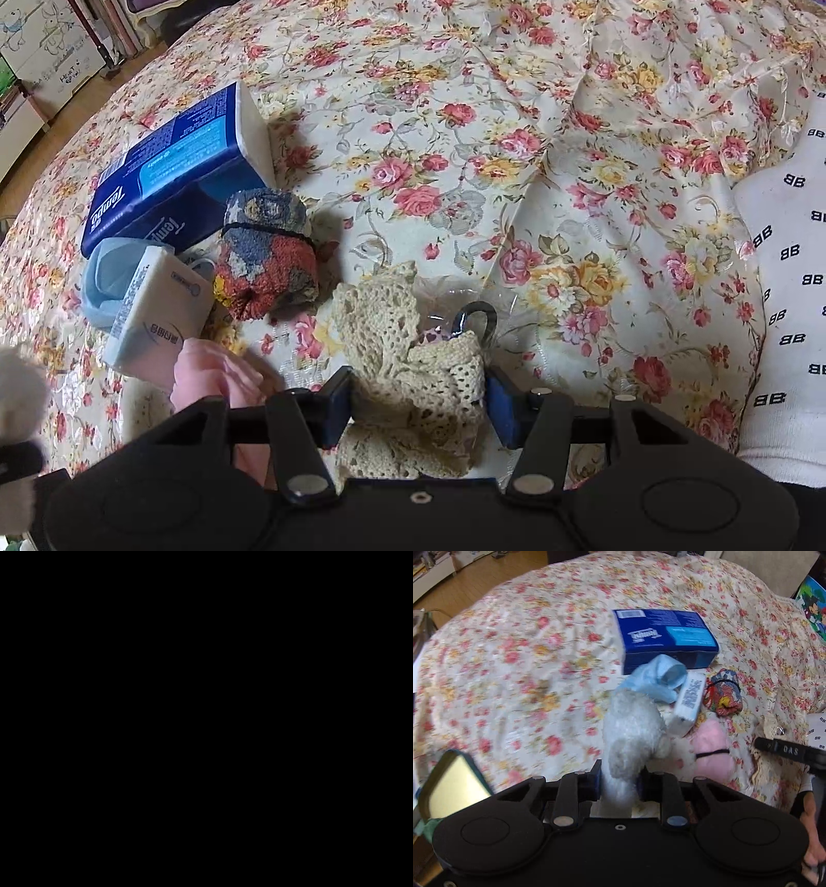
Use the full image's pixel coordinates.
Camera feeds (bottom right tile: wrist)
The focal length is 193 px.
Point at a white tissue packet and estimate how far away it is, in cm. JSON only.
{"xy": [688, 703], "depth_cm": 20.8}
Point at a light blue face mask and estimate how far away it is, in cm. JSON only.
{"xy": [658, 678], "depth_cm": 21.9}
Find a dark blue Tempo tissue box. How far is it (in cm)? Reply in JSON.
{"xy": [666, 636], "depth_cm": 24.3}
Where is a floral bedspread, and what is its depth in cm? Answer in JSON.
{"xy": [516, 667], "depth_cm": 25.7}
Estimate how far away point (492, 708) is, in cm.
23.6
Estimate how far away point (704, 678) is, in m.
0.223
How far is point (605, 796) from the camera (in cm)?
10.5
